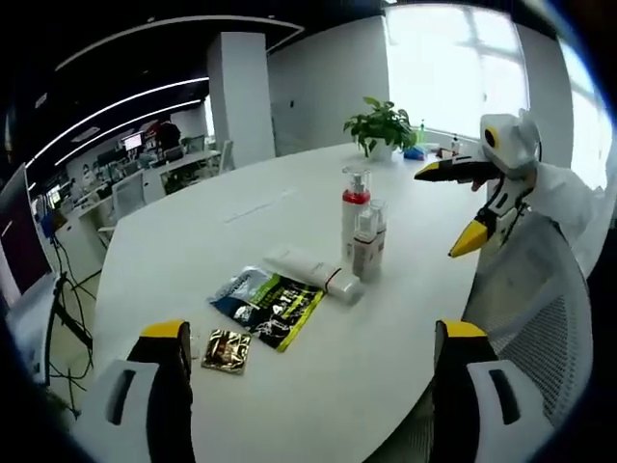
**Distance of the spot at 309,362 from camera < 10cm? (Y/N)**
N

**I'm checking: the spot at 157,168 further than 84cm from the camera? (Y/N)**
Y

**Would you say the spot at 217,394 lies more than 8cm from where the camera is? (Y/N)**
Y

